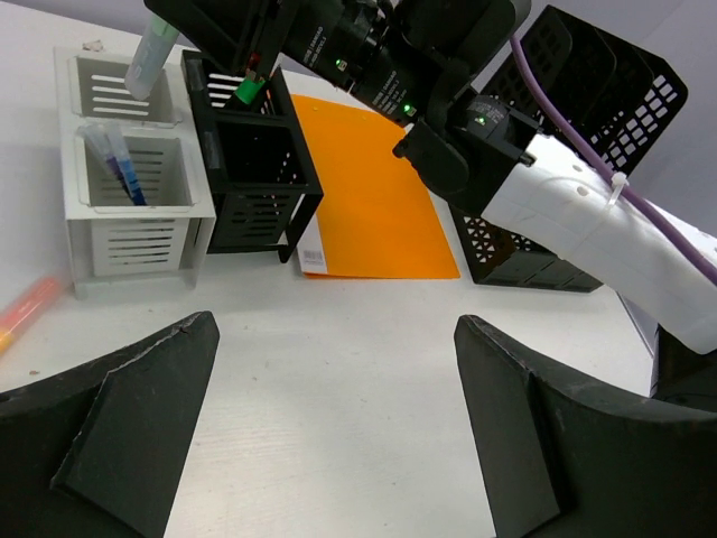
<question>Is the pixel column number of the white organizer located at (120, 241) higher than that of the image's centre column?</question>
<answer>no</answer>
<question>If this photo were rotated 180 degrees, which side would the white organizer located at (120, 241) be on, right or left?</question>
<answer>right</answer>
